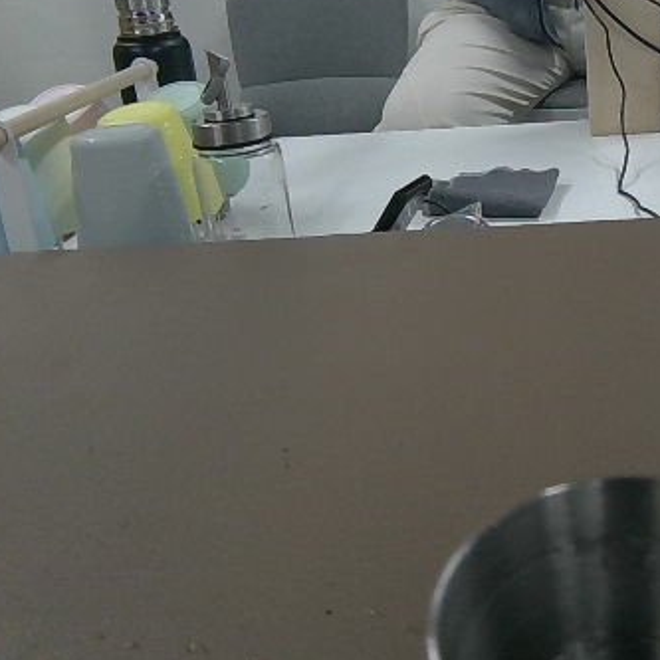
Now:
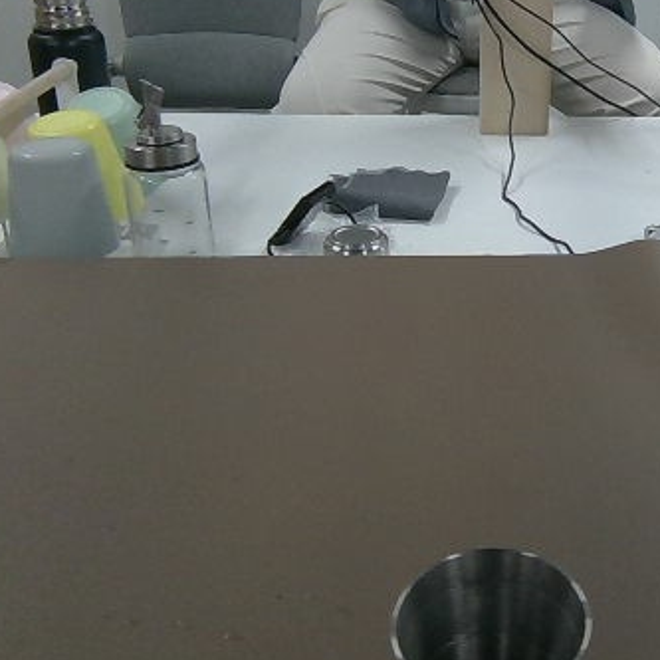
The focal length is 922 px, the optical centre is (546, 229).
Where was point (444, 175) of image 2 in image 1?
[553, 172]
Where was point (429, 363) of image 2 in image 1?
[533, 331]
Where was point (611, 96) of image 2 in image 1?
out of view
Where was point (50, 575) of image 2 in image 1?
[39, 585]
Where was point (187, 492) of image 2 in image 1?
[226, 483]
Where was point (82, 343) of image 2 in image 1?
[130, 327]
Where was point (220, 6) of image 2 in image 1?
[328, 51]
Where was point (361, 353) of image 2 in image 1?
[451, 324]
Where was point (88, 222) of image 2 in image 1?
[157, 213]
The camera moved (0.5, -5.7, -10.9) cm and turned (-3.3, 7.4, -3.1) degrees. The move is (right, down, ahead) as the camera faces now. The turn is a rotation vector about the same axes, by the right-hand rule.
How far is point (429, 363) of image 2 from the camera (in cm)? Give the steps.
Match in image 1: (533, 331)
Lens distortion: small
With the camera's turn undone = (533, 331) rotated by (3.3, -7.4, 3.1) degrees = (409, 274)
Shift in y = 274 - 363 = -89 px
Pixels from centre = 274 - 229 = 45 px
Depth = (focal length * move down - pixels from centre * move ahead) / shift = (922 * (-5.7) - 45 * (-10.9)) / (-89) = (-5255.4 - (-490.5)) / (-89) = -4764.9 / (-89) = 53.5 cm
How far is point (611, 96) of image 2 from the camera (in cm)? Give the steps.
Match in image 1: out of view, so can't triangulate
Depth: about 146.0 cm
